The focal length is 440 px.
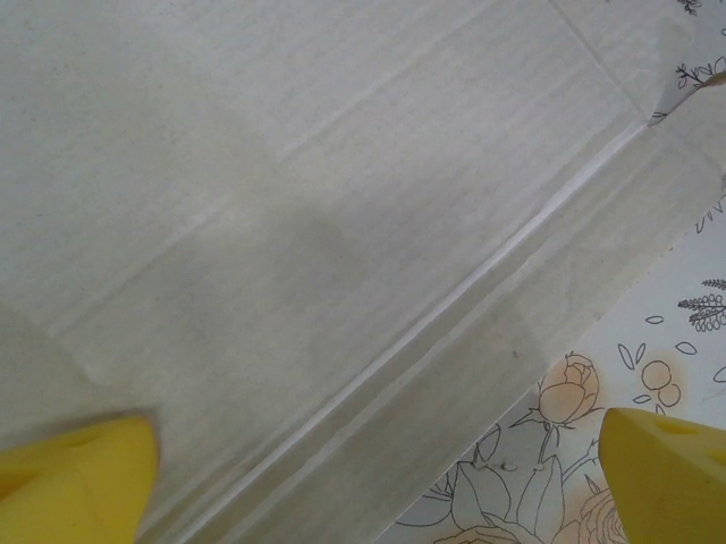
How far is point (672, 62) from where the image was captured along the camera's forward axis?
127 millimetres

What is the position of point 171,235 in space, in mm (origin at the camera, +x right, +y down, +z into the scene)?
(-45, -9, 102)

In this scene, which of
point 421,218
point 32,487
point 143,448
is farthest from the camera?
point 421,218

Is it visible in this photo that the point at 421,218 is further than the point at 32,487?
Yes

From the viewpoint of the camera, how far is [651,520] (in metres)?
0.078

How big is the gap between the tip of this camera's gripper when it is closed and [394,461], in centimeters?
1.6

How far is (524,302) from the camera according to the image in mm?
114

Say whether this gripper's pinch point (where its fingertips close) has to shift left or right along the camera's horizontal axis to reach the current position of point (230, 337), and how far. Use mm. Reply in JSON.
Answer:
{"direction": "left", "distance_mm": 33}

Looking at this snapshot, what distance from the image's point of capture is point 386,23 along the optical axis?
115 millimetres

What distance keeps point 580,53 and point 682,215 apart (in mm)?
54

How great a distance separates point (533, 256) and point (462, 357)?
0.107 feet

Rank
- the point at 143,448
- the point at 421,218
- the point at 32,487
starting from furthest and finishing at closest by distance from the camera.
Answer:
the point at 421,218 → the point at 143,448 → the point at 32,487

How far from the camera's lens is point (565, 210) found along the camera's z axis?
118mm

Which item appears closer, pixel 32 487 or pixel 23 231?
pixel 32 487

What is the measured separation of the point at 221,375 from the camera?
0.101 metres

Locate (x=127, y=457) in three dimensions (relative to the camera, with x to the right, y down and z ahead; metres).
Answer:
(-0.047, 0.036, 0.085)

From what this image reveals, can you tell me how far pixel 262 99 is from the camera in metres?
0.108

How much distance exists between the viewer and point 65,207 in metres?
0.099

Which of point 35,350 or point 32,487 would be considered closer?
point 32,487

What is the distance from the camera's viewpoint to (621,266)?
11.9 cm

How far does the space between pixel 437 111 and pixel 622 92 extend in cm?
5.5

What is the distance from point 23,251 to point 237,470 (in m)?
0.068

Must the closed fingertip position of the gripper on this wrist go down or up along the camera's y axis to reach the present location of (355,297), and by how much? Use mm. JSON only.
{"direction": "up", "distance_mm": 28}

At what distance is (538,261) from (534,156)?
2.8 cm

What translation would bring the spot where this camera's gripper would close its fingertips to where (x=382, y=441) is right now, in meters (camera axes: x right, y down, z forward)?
(0.002, 0.006, 0.011)

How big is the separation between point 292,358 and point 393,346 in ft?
0.080

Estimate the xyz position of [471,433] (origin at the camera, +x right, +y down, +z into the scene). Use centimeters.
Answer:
(2.6, 4.0, 10.8)
